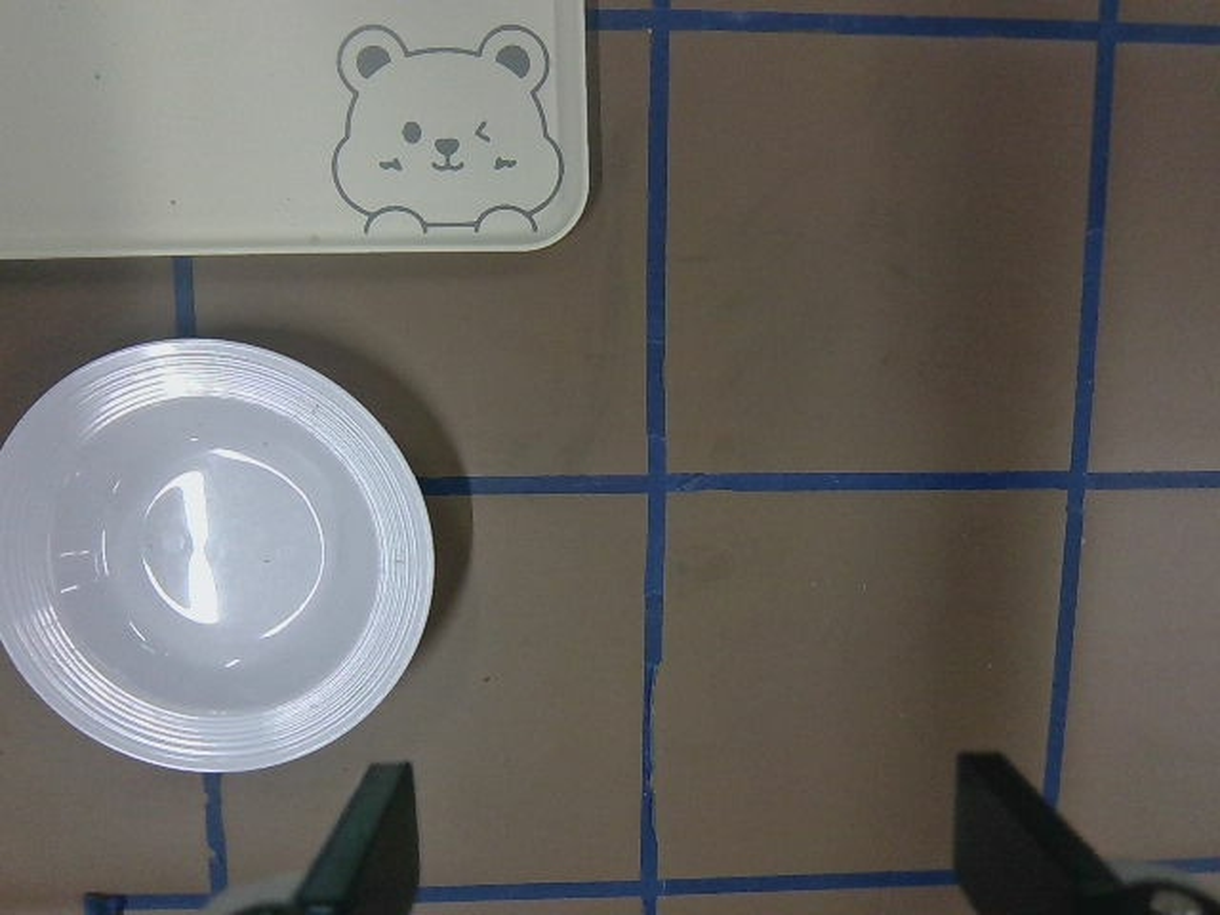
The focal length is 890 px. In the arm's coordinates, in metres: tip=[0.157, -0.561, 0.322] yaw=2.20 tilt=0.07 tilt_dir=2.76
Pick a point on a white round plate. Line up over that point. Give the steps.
White round plate: pixel (218, 534)
Going straight down, the gripper lands at: (604, 519)
Error right in the picture ≈ -0.205 m
Error up in the picture ≈ -0.001 m
Picture right, in the arm's axes = (cos(yaw), sin(yaw)) = (cos(2.20), sin(2.20)) = (-0.589, 0.808)
Picture up, in the arm's axes = (-sin(yaw), cos(yaw)) = (-0.808, -0.589)
Move = error right × picture right + error up × picture up = -0.205 × (-0.589, 0.808) + (-0.001) × (-0.808, -0.589) = (0.122, -0.165) m
Target = tip + move = (0.157, -0.561) + (0.122, -0.165) = (0.279, -0.726) m
Length of the move = √(0.122² + (-0.165)²) = 0.205 m
Already lined up (within 0.02 m)? 0.205 ≥ 0.02, so no
